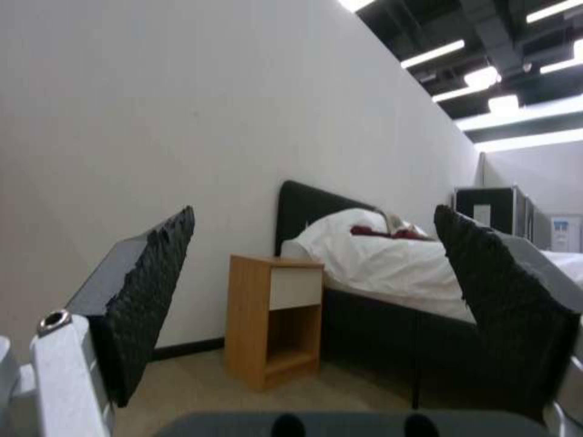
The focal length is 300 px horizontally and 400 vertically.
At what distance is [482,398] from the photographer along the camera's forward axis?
1206 millimetres

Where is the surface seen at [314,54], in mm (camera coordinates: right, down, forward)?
(169, -926, 2228)

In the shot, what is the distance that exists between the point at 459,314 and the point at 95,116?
66.53 inches

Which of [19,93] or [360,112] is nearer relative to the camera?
[19,93]

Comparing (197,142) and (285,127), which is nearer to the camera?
(197,142)

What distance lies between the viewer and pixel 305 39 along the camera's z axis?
216.8 cm

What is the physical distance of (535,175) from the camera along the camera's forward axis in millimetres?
4406

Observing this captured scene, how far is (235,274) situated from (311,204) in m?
0.821

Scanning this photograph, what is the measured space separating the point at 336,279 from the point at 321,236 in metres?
0.238

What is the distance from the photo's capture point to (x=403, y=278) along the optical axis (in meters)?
1.345

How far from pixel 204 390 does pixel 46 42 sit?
1.278 m

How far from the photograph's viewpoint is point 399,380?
1522 mm

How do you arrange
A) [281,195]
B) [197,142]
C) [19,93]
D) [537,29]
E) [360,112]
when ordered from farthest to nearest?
[537,29] → [360,112] → [281,195] → [197,142] → [19,93]

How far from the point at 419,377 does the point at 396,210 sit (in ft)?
6.222

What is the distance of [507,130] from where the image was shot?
223.45 inches

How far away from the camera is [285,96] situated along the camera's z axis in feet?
6.690

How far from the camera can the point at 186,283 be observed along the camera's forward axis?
5.293 ft

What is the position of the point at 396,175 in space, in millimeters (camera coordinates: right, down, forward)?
(1062, -326, 3007)

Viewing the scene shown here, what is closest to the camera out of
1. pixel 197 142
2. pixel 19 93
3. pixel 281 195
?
pixel 19 93

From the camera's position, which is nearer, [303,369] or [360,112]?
[303,369]

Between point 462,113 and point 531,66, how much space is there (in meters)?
1.291

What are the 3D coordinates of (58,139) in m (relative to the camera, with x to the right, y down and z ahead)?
(-0.993, -0.251, 1.243)

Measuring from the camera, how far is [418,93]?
3288mm
